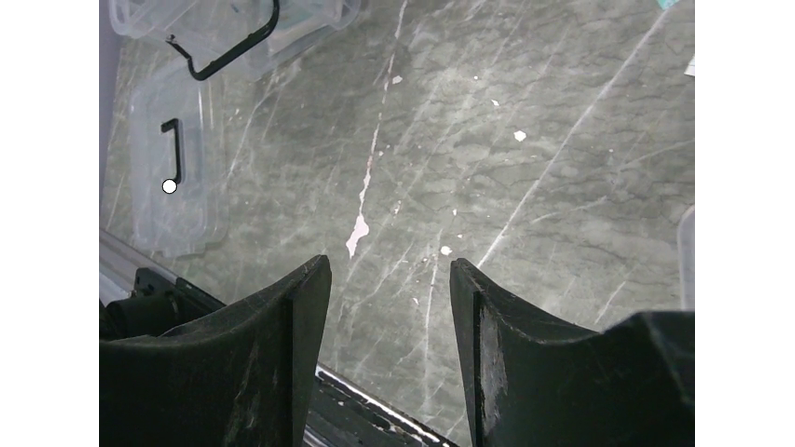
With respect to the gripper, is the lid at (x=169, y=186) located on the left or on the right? left
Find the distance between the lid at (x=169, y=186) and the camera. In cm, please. 42.2 cm
